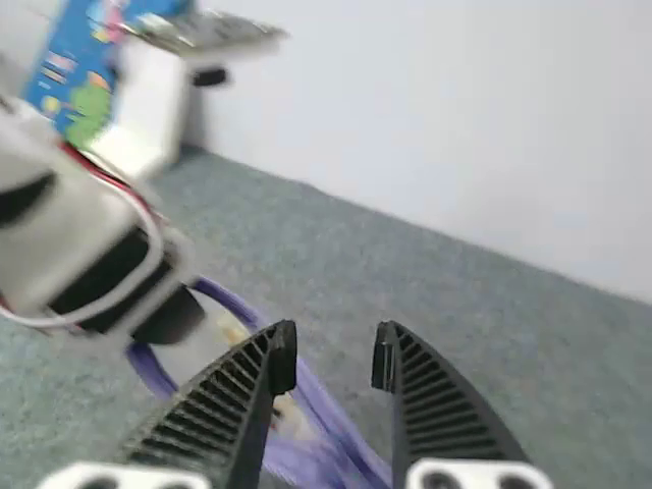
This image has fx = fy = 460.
Query: checking depth order, the surface at [595, 70] or the surface at [603, 289] nearer the camera?
Result: The surface at [595, 70].
Query: closer one? the white wall at pixel [458, 123] / the surface at [557, 39]
Result: The surface at [557, 39].
Query: Okay, the surface at [122, 391] versus the surface at [517, 448]: which one's closer to the camera?
Result: The surface at [517, 448].
Query: What is the true 3D distance from the white wall at pixel [458, 123] to the surface at [517, 448]?
Result: Around 438 millimeters.
